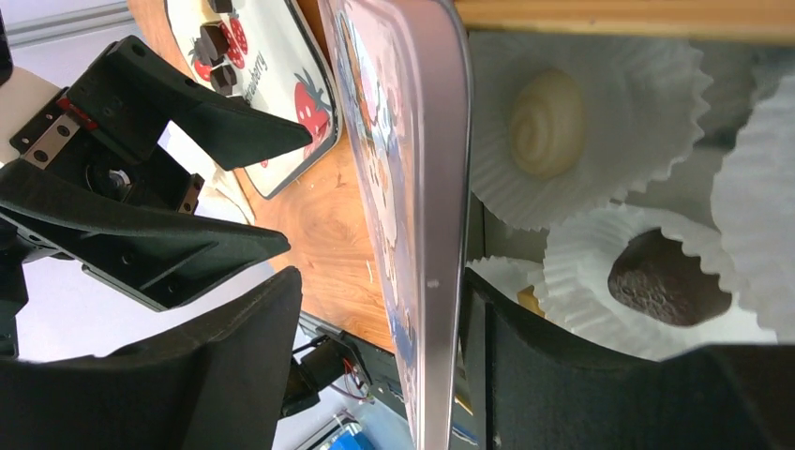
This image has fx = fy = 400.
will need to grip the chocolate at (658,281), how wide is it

It's about 2.2 cm across.

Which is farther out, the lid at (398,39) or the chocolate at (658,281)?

The chocolate is the more distant one.

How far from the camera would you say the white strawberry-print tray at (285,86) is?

It's about 34.0 cm away.

